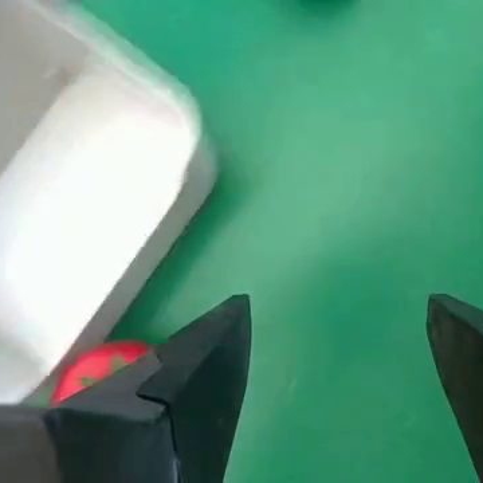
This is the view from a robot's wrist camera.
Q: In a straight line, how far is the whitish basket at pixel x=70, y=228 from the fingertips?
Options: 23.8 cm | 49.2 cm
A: 23.8 cm
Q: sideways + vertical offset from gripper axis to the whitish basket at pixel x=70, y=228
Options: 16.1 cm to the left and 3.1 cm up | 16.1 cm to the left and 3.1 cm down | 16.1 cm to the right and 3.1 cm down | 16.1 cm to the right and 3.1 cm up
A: 16.1 cm to the left and 3.1 cm down
